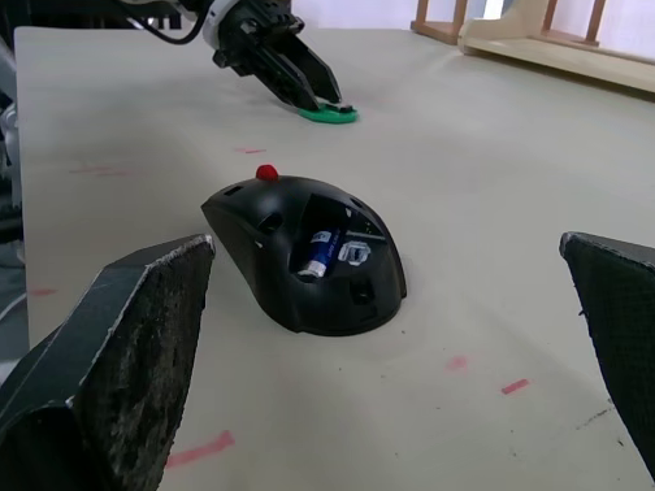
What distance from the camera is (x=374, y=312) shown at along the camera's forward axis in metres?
0.188

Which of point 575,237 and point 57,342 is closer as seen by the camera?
point 57,342

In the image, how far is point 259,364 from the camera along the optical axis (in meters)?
0.169

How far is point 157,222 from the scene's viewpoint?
24.3cm

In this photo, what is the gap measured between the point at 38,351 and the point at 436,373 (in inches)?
5.21

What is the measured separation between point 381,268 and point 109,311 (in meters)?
0.136

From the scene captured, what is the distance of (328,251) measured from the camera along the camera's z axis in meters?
0.194

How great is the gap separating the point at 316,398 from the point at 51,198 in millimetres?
181

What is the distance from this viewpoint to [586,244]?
92 mm

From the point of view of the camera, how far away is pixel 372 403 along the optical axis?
0.516 feet

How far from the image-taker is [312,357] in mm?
173

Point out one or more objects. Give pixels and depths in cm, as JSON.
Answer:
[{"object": "battery", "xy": [321, 253], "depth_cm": 19.2}]

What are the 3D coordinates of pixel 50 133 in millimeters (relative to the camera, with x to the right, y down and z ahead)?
(-185, -75, 332)

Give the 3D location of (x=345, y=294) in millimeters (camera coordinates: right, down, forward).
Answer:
(6, 17, 183)

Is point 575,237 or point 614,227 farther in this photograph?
point 614,227

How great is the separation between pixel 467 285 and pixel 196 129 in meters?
0.229

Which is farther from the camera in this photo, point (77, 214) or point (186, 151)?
point (186, 151)

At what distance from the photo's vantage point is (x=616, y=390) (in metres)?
0.084
